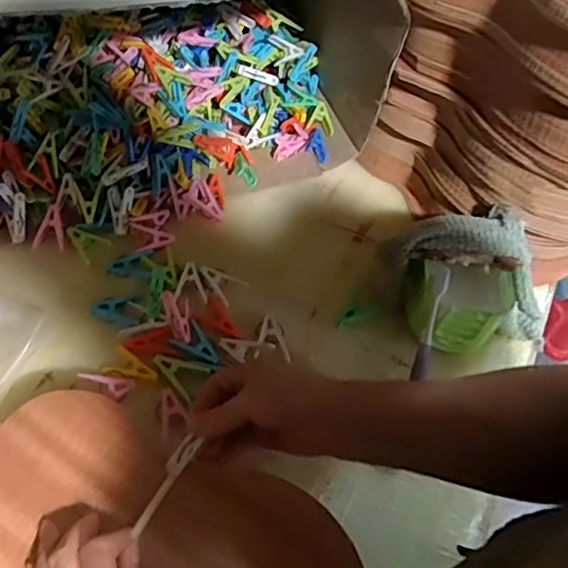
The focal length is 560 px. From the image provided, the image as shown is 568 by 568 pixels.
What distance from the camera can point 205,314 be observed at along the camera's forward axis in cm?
60.1

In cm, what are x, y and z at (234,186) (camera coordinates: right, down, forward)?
(-6.5, -12.7, 71.6)

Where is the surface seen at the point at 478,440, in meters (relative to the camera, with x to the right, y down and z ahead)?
(0.129, 0.103, 0.428)

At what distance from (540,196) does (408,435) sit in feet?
0.957

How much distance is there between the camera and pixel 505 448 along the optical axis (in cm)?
42.8

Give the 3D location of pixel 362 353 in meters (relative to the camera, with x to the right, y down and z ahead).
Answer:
(0.078, 0.068, 0.618)

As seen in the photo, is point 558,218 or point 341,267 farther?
point 341,267

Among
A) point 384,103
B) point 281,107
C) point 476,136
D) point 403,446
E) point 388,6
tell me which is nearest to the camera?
point 403,446

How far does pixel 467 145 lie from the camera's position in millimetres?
616

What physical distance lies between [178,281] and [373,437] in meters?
0.274

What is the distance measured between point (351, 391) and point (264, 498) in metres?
0.105

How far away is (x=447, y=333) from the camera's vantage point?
591 millimetres

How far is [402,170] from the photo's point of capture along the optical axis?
2.400ft

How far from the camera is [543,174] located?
561 mm

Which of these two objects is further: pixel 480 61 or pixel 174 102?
pixel 174 102

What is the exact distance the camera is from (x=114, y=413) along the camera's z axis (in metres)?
0.480

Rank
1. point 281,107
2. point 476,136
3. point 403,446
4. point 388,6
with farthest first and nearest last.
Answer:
point 281,107 > point 476,136 > point 388,6 > point 403,446

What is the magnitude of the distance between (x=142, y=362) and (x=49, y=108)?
1.128 ft

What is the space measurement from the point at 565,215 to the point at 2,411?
0.577 metres

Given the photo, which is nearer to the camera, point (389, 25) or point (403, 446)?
point (403, 446)

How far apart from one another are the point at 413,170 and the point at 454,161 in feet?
0.256

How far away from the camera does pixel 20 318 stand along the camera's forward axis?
572mm

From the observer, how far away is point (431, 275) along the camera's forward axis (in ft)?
1.878
